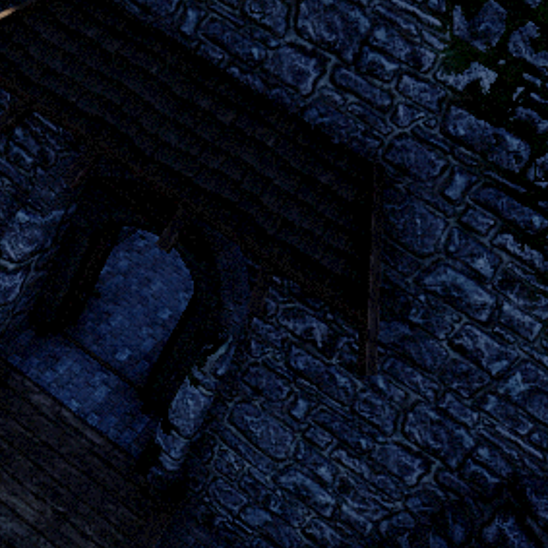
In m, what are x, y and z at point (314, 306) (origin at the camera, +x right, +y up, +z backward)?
(0.49, -0.34, -7.73)

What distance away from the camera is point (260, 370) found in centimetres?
834

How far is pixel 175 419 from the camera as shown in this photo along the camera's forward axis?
28.7ft

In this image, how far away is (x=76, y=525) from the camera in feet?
27.5

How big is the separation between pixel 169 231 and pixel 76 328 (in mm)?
4733

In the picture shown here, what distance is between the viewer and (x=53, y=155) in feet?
26.3

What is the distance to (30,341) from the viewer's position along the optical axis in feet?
33.0

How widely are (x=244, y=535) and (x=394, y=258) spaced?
4.74m

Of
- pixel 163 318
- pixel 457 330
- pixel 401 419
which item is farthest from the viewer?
pixel 163 318

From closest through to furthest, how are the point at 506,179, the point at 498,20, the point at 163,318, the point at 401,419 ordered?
the point at 498,20
the point at 506,179
the point at 401,419
the point at 163,318

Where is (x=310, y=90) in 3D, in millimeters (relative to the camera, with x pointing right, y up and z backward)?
(413, 2063, -6654)

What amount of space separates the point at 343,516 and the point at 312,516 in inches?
16.8

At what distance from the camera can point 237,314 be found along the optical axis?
7.96 m

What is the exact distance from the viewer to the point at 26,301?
975 centimetres

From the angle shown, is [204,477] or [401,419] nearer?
[401,419]

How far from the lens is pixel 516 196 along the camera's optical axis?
6.49 m

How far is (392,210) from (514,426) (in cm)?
284

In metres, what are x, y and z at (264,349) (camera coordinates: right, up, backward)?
(-0.13, -0.88, -8.19)

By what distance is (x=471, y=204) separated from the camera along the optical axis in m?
6.66

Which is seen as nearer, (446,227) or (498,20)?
(498,20)

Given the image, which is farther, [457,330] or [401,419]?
[401,419]

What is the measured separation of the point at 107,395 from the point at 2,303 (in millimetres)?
2189

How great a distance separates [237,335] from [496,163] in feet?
12.4
